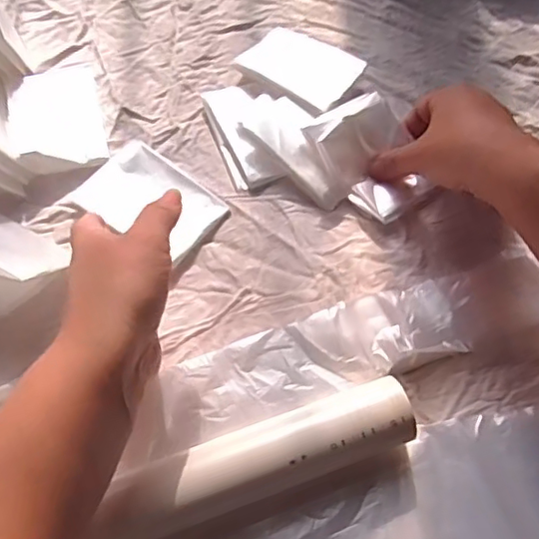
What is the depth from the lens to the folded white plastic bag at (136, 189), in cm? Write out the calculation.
Opposite edges: (97, 169), (200, 246)
True size parallel to the image plane ≈ 8.9 cm
Size in pixels = √((200 - 97)² + (246 - 169)²) = 129 px
Focal length ≈ 600 px
Distance = focal length · true size / size in pixels = 600 · 8.9 / 129 = 41.4 cm
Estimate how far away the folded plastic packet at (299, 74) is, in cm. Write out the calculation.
Opposite edges: (256, 43), (347, 91)
True size parallel to the image plane ≈ 8.0 cm
Size in pixels = √((347 - 256)² + (91 - 43)²) = 103 px
Distance = focal length · true size / size in pixels = 600 · 8.0 / 103 = 46.6 cm
